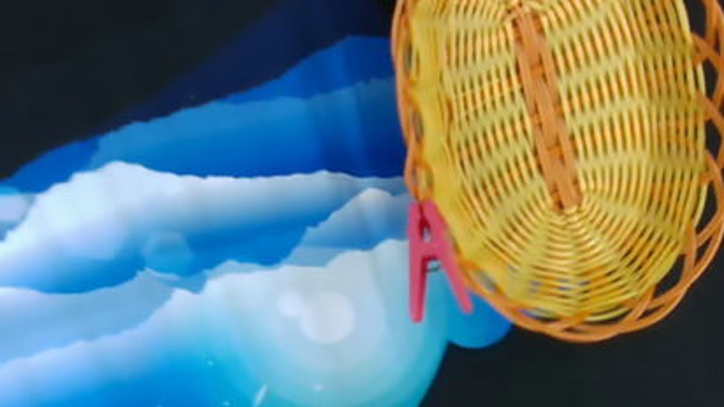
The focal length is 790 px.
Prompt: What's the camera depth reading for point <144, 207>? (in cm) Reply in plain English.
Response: Its depth is about 40.1 centimeters.

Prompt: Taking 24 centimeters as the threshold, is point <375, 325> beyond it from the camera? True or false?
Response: True

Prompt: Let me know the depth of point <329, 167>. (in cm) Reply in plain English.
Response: Depth: 40.5 centimeters.

